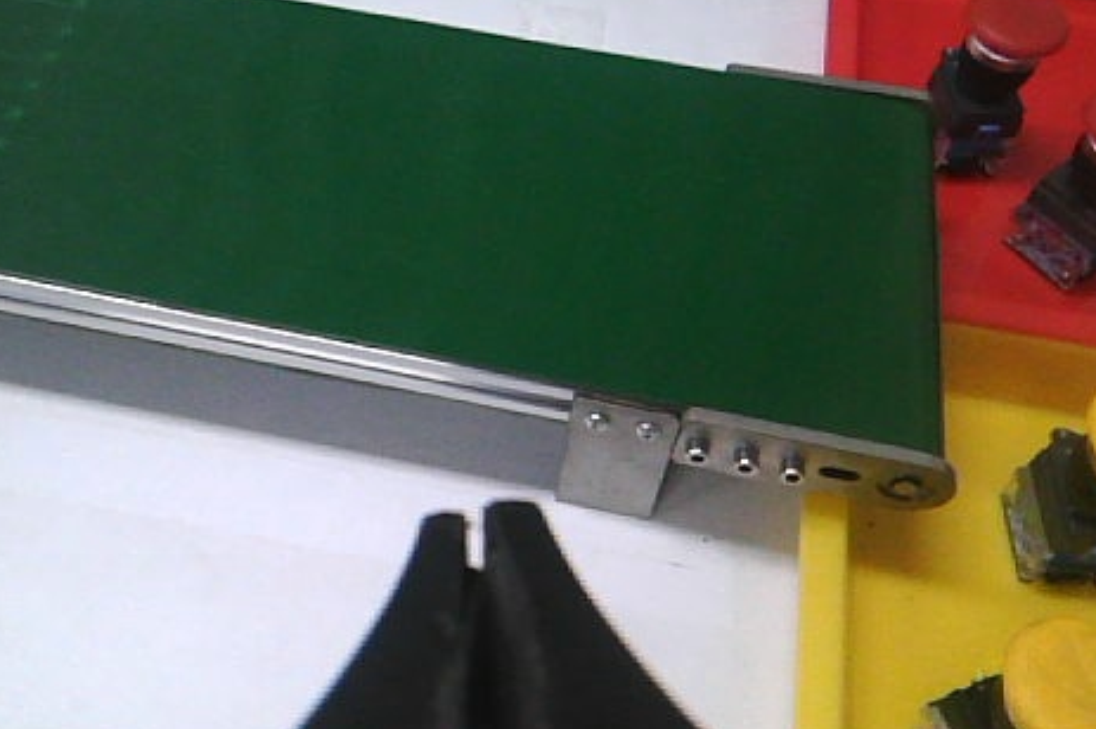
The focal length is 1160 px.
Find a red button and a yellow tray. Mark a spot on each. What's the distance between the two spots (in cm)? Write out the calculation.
Red button: at (1016, 22), depth ≈ 44.6 cm
Yellow tray: at (912, 597), depth ≈ 38.9 cm
Offset in the image plane ≈ 21.2 cm
Depth offset = 44.6 - 38.9 = 5.7 cm
Straight-line distance = √(offset in the image plane² + depth offset²) = √(21.2² + 5.7²) = 22.0 cm
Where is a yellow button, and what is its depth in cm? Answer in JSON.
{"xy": [1080, 697], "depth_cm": 29.5}
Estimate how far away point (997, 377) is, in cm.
42.8
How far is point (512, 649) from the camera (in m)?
0.086
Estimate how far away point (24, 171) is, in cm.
39.9
